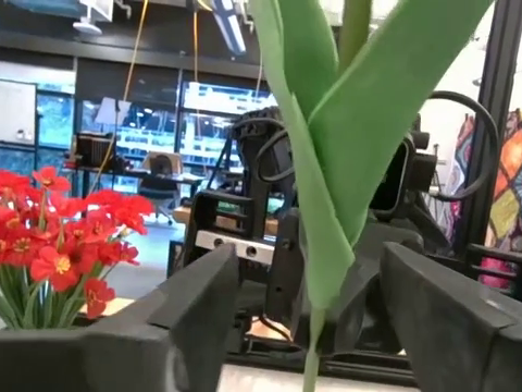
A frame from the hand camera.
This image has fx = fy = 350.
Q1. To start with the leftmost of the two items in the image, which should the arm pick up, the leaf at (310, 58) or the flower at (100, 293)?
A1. the flower

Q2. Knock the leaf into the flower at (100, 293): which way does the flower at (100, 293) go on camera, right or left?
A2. left

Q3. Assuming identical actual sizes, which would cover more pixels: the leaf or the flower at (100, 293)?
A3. the leaf

